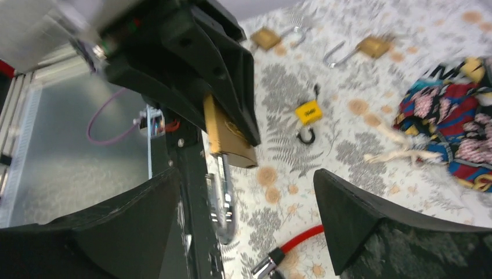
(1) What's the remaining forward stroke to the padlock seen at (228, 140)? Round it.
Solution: 0.04 meters
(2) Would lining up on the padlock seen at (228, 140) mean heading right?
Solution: no
